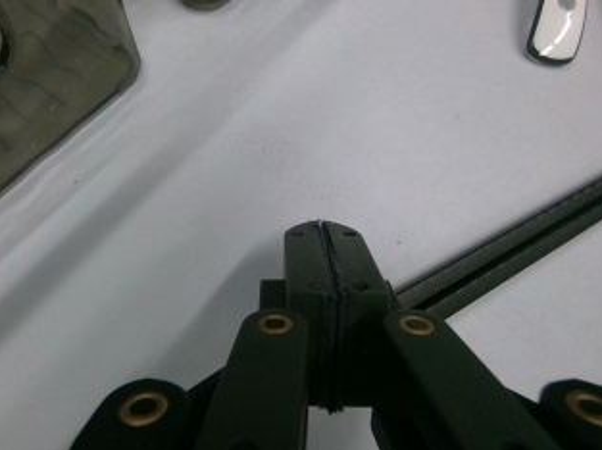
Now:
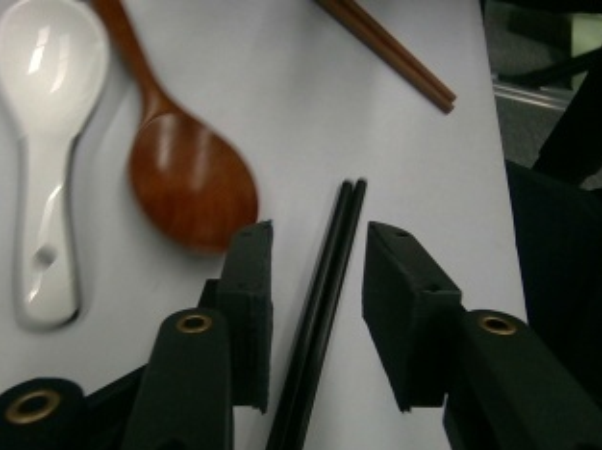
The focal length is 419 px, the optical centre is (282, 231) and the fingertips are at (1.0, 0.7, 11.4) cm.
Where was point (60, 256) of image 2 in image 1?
[582, 6]
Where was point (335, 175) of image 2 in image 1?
out of view
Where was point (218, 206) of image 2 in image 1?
out of view
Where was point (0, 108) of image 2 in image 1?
out of view
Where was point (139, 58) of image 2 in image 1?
out of view
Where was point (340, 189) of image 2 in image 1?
out of view
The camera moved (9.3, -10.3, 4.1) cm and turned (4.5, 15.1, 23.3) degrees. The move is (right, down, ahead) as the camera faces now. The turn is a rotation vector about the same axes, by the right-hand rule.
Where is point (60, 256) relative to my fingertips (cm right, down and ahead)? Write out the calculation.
Match in image 1: (582, 6)
Lens distortion: small
Without the rotation = (582, 6) rotated by (-4.5, -15.1, -23.3) degrees = (347, 3)
Parallax in x = 347 - 60 = 287 px
Pixels from centre = 347 - 282 = 65 px
Depth = (focal length × move right - pixels from centre × move ahead) / parallax = (419 × 9.3 - 65 × 4.1) / 287 = (3896.7 - 266.5) / 287 = 3630.2 / 287 = 12.6 cm
Right of the camera = (x - centre x) × depth / focal length = (60 - 282) × 12.6 / 419 = -6.7 cm
Down from the camera = (y - centre y) × depth / focal length = (256 - 231) × 12.6 / 419 = 0.8 cm
From the fingertips = (right, down, depth) - fingertips = (-6.7, 0.8, 12.6) - (1.0, 0.7, 11.4) = (-7.7, 0.1, 1.2) cm
Would the fingertips close on that exact spot? no
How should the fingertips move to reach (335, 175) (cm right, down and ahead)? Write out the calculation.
Match in image 1: out of view, so can't triangulate
Depth ≈ 17.2 cm
Right of the camera = (x - centre x) × depth / focal length = (335 - 282) × 17.2 / 419 = 2.2 cm
Down from the camera = (y - centre y) × depth / focal length = (175 - 231) × 17.2 / 419 = -2.3 cm
From the fingertips = (right, down, depth) - fingertips = (2.2, -2.3, 17.2) - (1.0, 0.7, 11.4) = (1.2, -3.0, 5.8) cm
Would the fingertips close on that exact spot? no
